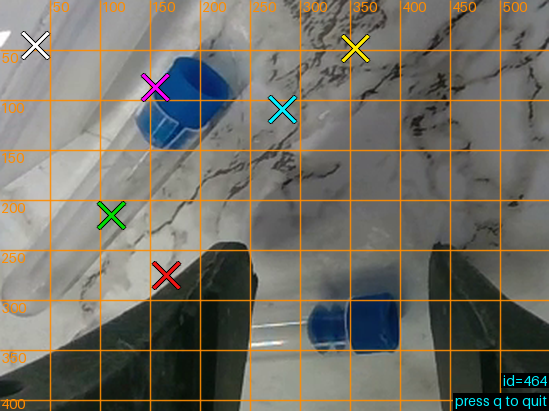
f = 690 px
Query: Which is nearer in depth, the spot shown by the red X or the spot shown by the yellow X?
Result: The spot shown by the yellow X.
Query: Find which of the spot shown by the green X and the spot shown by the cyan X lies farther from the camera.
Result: The spot shown by the green X.
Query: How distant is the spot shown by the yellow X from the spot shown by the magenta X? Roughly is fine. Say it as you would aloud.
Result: Four centimetres.
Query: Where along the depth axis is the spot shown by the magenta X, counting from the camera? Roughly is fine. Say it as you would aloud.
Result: Fourteen centimetres.
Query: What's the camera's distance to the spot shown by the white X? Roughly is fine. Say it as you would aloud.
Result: Fifteen centimetres.
